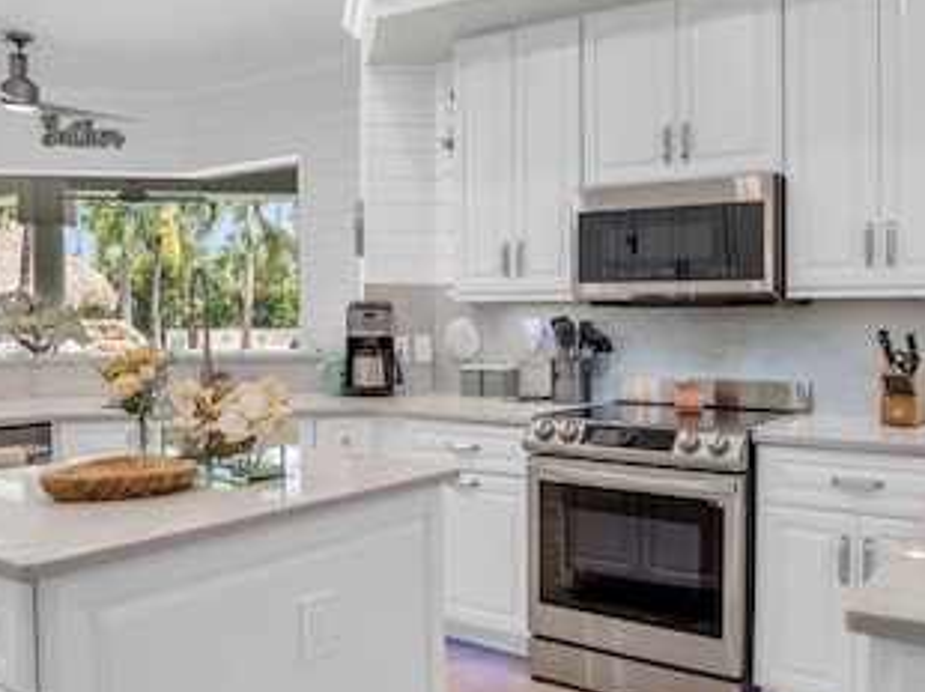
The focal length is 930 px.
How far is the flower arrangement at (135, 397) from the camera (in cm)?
205.3
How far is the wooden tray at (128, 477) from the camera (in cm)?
187.6
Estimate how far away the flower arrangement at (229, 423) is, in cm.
199.8
